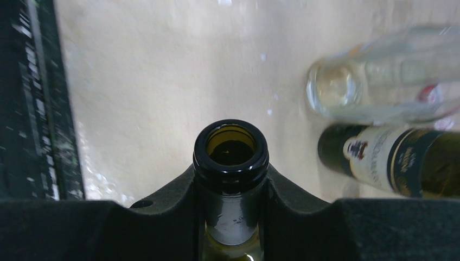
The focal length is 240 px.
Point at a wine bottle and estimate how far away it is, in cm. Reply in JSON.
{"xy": [400, 159], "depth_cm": 21.9}
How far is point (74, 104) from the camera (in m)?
0.252
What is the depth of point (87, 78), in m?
0.253
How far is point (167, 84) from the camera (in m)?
0.276
